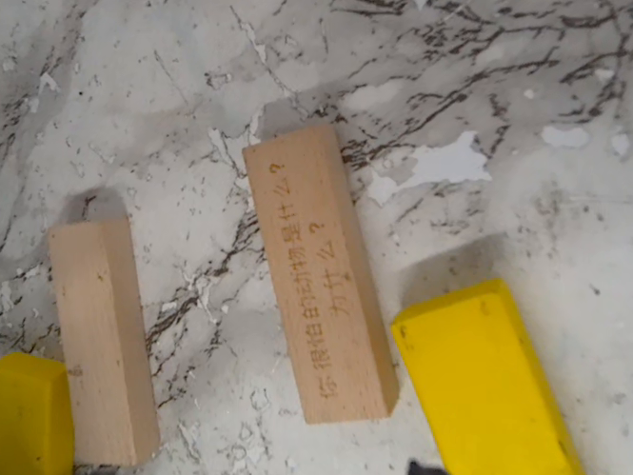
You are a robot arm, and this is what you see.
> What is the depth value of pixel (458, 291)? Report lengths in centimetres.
17.9 centimeters
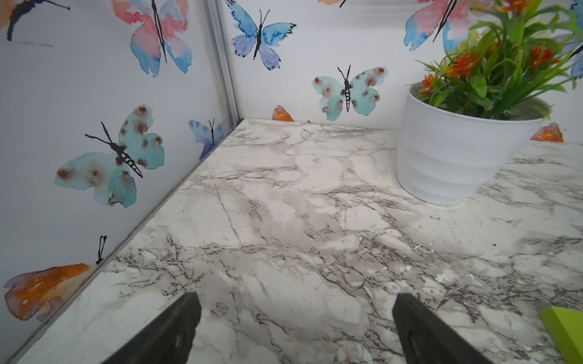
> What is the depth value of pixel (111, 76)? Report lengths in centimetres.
26.8 centimeters
